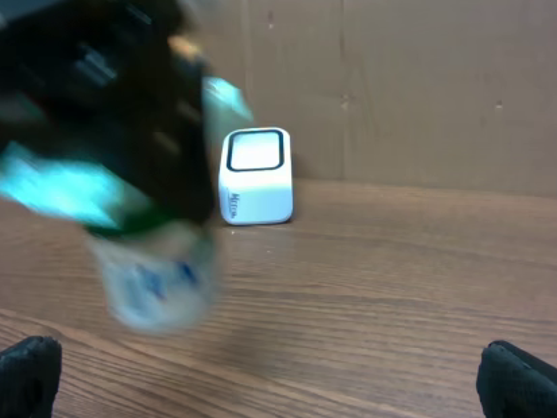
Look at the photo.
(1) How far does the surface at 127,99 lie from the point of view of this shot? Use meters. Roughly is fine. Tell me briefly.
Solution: Its depth is about 0.17 metres.
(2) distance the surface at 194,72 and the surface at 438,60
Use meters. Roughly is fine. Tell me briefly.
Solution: Roughly 0.44 metres.
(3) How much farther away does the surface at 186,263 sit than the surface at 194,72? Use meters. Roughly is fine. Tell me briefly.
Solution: The surface at 186,263 is farther by 0.04 metres.
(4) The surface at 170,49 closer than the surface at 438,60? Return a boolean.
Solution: true
